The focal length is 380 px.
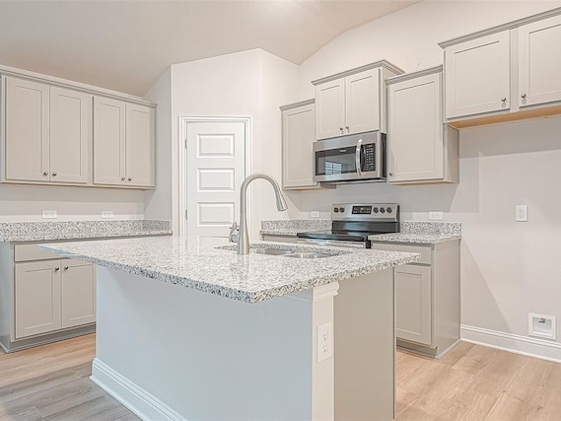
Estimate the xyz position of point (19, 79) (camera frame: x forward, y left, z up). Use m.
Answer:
(3.33, 2.21, 1.11)

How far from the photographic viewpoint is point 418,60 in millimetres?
3440

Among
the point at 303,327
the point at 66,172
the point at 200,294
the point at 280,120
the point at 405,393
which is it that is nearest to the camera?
the point at 303,327

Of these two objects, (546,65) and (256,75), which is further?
(256,75)

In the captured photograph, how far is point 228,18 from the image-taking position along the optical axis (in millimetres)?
3602

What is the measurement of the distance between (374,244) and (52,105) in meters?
3.08

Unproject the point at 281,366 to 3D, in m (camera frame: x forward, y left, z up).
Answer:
(1.36, 0.00, -0.55)

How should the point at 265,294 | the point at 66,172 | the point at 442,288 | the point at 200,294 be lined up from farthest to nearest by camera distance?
1. the point at 66,172
2. the point at 442,288
3. the point at 200,294
4. the point at 265,294

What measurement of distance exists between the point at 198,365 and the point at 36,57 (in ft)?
10.8

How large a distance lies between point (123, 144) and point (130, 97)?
51cm

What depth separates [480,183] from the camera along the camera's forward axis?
306 cm

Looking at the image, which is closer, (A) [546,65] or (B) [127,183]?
(A) [546,65]

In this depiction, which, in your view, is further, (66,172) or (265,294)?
(66,172)

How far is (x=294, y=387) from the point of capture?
51.8 inches

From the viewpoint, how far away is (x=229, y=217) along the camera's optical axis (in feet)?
13.3

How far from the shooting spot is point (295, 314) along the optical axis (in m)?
1.32

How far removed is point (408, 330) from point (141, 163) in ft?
10.2

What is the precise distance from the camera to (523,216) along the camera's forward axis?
2.84m

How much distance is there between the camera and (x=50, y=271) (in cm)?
324

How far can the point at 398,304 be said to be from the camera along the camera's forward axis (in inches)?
117

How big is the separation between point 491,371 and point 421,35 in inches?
110

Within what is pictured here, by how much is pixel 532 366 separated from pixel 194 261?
2.52 metres

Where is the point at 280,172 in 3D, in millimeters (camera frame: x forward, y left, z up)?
(4260, -2, 426)
